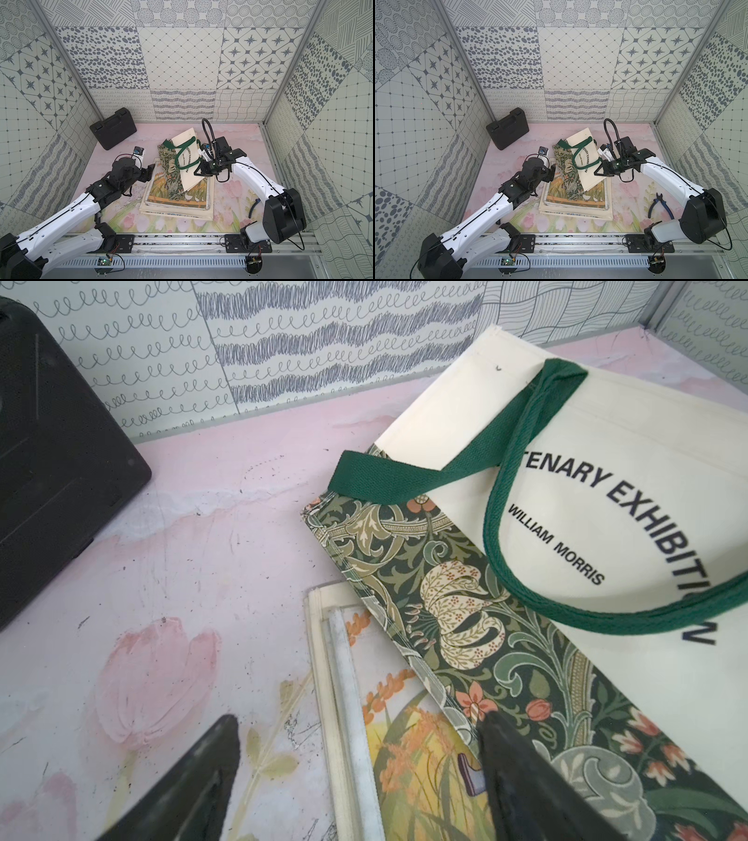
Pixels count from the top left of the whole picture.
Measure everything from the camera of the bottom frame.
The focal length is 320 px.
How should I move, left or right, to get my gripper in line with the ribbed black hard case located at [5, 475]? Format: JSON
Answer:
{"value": "left"}
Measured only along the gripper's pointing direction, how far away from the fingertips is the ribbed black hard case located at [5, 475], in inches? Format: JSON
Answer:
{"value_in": 8.3}
